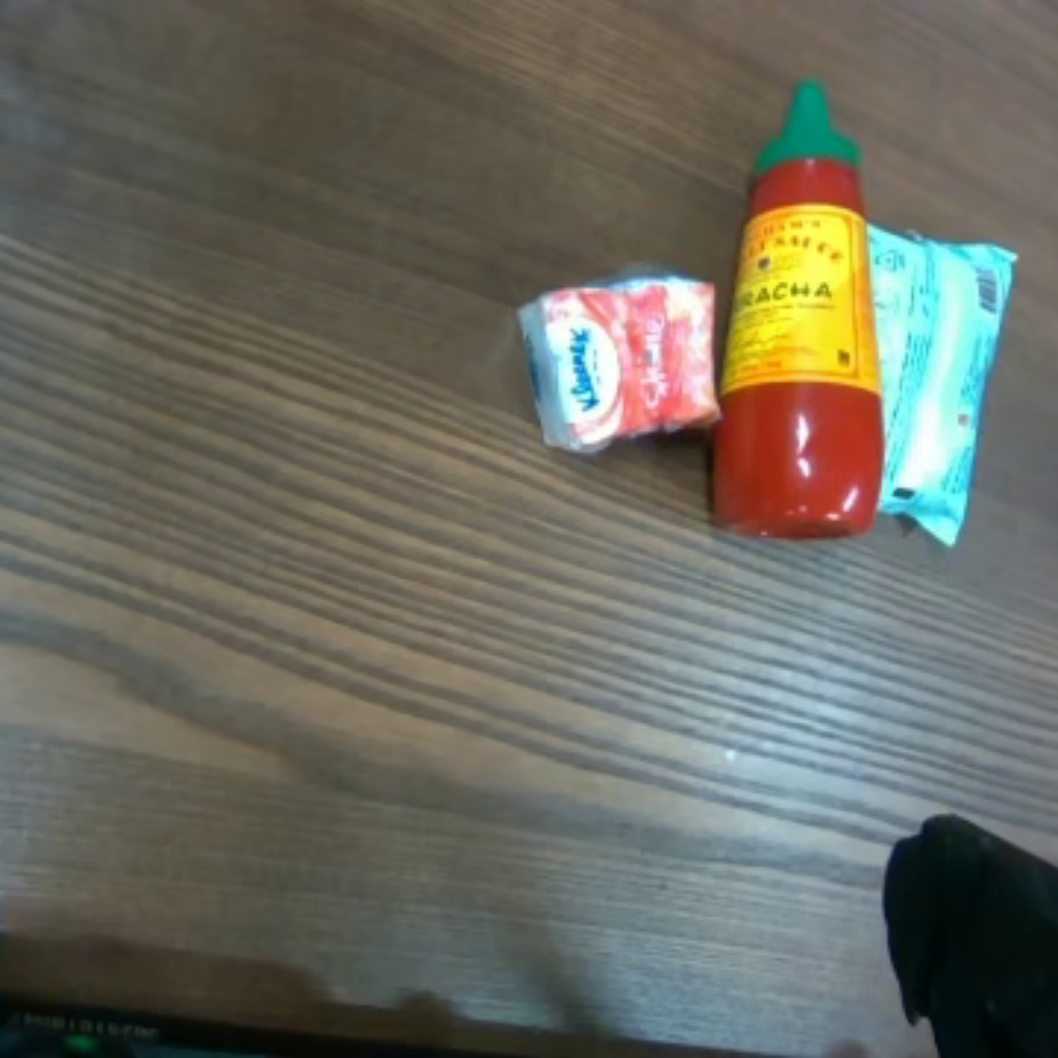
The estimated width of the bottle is 0.049 m.
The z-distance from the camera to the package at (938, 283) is 0.379 m.
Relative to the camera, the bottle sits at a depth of 0.334 m.
